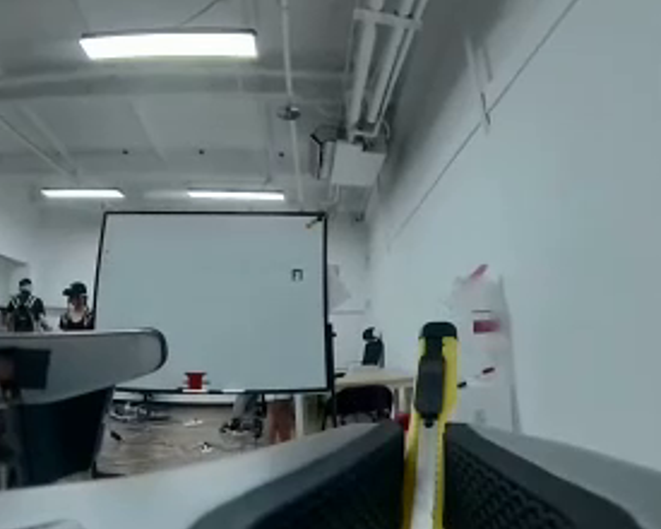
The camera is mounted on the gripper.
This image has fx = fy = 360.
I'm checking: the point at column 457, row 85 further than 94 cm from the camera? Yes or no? Yes.
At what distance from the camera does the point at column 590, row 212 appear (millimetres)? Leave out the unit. 885
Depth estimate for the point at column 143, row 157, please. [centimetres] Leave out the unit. 455.2
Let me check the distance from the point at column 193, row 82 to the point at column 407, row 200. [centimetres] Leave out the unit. 223.1
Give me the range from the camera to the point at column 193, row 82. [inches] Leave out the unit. 123.8
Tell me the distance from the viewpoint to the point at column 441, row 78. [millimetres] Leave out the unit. 2186
